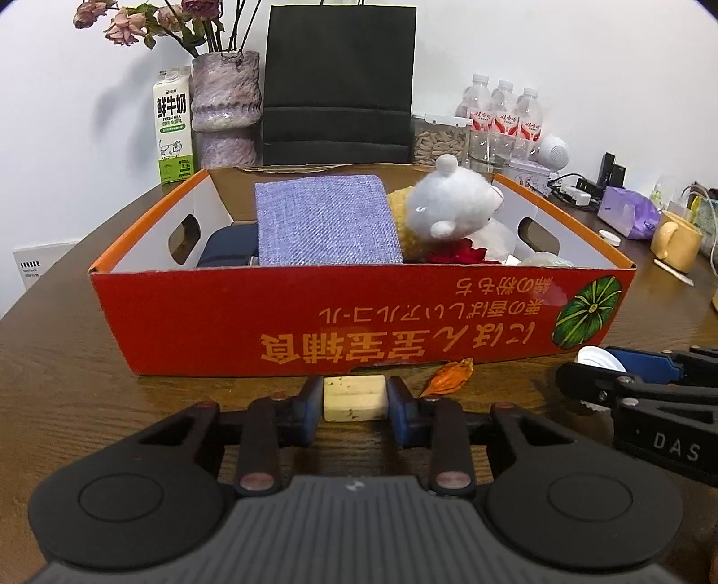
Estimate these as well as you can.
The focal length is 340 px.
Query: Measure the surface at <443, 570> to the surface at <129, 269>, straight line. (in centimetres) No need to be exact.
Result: Close to 20 cm.
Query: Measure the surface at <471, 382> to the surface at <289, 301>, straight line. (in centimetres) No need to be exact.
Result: Close to 11 cm.
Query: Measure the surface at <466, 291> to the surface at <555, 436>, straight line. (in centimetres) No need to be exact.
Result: Close to 9 cm.
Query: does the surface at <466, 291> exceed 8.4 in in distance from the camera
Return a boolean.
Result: false
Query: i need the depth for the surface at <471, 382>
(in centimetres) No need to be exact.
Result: Its depth is about 18 cm.
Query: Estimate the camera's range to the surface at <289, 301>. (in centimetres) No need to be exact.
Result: Depth: 15 cm.
